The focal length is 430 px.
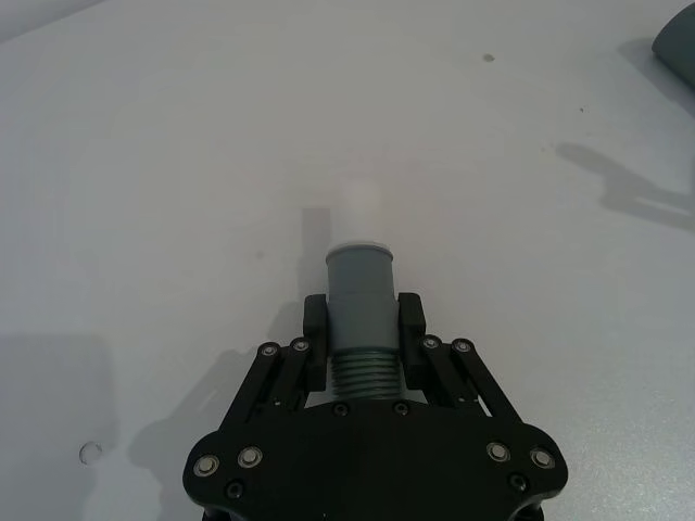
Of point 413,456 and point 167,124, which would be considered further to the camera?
point 167,124

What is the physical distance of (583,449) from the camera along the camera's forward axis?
6.06 inches

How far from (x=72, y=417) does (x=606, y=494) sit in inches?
7.82

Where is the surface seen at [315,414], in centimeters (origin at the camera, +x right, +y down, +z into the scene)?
(-0.8, 3.9, 11.1)

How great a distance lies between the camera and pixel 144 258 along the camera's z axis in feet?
0.637

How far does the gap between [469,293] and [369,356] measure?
5.8cm

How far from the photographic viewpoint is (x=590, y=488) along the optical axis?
5.85 inches

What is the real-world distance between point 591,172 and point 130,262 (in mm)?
225

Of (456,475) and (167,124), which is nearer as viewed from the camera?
(456,475)

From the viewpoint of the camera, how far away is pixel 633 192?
0.674 ft

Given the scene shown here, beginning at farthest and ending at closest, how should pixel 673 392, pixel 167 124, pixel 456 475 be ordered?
1. pixel 167 124
2. pixel 673 392
3. pixel 456 475

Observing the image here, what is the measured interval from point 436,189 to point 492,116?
6.0 cm

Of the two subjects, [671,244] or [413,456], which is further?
[671,244]

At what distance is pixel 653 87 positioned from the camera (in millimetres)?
238

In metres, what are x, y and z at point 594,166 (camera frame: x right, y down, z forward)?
(0.125, -0.048, 0.213)

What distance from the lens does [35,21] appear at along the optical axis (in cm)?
27.3

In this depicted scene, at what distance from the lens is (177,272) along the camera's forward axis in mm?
191

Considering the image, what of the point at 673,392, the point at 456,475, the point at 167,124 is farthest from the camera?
the point at 167,124

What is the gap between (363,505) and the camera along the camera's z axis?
87mm

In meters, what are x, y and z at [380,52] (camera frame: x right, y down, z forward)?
(0.020, -0.125, 0.253)

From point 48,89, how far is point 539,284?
0.939 ft

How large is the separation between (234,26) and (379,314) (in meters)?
0.215

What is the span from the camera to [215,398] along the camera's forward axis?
0.166m
